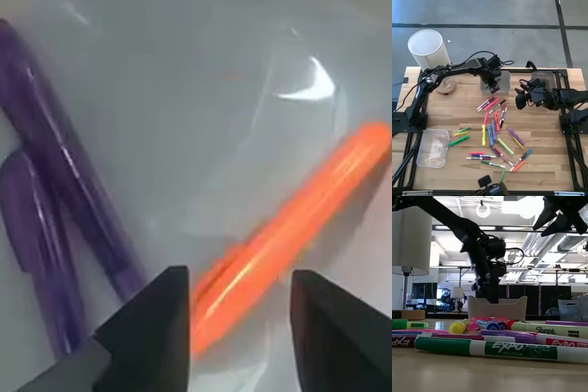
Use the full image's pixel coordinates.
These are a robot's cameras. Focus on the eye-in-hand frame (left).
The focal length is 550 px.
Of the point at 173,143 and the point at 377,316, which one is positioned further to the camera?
the point at 173,143

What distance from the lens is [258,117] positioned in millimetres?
161

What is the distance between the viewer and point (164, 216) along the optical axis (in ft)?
0.513

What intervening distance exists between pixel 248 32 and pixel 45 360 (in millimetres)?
109

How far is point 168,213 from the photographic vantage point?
156 millimetres

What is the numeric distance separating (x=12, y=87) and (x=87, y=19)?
2.9 centimetres

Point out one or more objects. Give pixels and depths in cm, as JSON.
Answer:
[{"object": "orange marker", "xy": [290, 238], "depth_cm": 15.4}]

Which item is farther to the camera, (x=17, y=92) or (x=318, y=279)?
(x=17, y=92)

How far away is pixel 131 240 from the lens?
155 millimetres

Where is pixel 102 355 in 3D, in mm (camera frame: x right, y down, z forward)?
(-12, 20, 68)

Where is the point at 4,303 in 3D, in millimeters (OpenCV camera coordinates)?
(-52, 29, 148)

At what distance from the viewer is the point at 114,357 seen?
6.7 cm

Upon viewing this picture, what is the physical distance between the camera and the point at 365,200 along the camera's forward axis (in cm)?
16.4

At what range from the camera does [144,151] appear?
0.156m

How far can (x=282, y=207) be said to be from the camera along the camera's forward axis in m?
0.158

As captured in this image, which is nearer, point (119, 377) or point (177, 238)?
point (119, 377)

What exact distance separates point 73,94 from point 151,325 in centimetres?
9.3

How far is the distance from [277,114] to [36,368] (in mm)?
99
